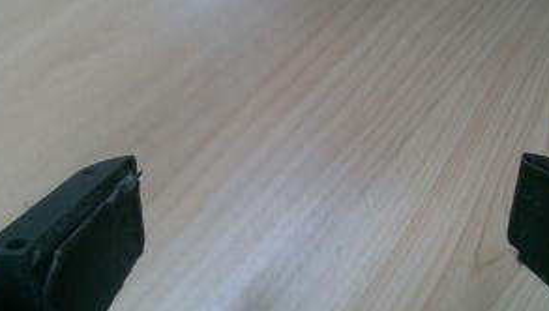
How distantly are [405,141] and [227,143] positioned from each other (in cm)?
9.2

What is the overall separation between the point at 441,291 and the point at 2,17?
30.4 centimetres

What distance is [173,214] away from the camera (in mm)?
201

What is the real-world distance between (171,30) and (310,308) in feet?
0.586

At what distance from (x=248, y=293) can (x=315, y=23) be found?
0.517 feet

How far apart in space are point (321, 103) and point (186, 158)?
7.7 cm

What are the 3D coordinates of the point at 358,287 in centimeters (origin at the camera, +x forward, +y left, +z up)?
(18.1, -3.8, -5.9)

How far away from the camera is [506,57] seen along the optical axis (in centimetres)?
22.2

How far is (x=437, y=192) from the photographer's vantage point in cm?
19.5

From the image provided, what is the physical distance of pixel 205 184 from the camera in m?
0.206

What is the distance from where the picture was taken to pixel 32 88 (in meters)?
0.239

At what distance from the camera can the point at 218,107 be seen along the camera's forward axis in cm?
22.4

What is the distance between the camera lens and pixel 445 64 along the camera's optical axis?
8.80 inches

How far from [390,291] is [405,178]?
2.12 inches

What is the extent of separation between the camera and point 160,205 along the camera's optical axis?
20.4cm

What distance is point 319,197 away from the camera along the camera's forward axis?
19.9 centimetres

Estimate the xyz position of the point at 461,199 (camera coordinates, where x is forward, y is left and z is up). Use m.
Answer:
(0.192, -0.089, -0.021)

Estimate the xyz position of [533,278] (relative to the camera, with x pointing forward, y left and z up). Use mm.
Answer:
(175, -113, -53)
